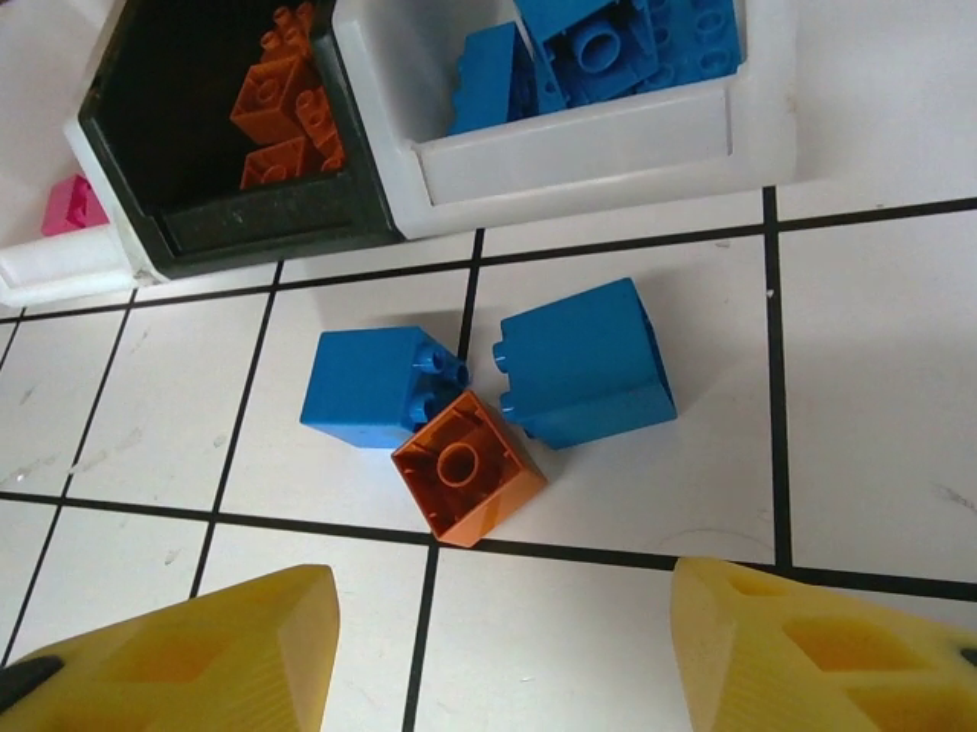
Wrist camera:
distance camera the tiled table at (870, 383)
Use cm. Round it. About 16 centimetres.
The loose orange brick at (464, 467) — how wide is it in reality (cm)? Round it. Approximately 3 centimetres.
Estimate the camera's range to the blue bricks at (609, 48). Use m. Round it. 0.18 metres.
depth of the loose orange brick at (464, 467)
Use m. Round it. Roughly 0.18 metres.
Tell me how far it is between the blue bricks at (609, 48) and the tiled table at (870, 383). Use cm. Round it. About 12 centimetres, straight-line.
